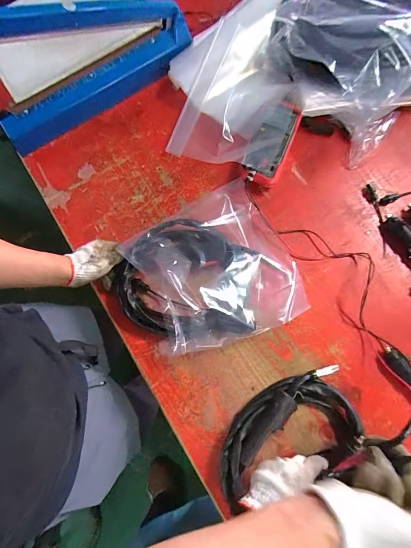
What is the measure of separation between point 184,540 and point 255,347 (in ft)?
1.291

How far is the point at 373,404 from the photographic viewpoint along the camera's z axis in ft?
2.036

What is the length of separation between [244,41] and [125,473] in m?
1.485

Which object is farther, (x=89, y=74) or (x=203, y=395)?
(x=89, y=74)

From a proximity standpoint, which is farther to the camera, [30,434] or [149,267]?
[149,267]

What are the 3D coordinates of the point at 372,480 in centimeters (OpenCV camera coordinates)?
(18.4, 22.8, 33.6)

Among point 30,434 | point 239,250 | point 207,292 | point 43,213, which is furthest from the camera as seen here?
point 43,213

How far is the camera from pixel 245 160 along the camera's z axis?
681 mm

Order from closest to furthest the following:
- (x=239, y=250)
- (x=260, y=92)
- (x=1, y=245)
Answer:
(x=1, y=245)
(x=239, y=250)
(x=260, y=92)

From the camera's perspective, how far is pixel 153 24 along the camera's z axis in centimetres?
71.2

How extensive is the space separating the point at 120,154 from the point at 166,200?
0.174 m

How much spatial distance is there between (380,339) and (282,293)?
23.1 centimetres

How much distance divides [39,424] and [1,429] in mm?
43

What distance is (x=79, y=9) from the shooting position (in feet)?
1.966

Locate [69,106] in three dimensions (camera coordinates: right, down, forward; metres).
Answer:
(-0.323, -0.400, 0.740)

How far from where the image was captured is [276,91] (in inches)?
28.78

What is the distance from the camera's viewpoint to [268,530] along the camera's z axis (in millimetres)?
298

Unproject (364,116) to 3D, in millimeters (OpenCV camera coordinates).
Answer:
(333, -329, 643)

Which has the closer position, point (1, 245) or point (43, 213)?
point (1, 245)

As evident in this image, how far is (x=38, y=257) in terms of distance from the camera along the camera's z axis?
0.535 m

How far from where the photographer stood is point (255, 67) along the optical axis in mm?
765

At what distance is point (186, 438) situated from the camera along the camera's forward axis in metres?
0.617

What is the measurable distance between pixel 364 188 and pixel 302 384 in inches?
18.59
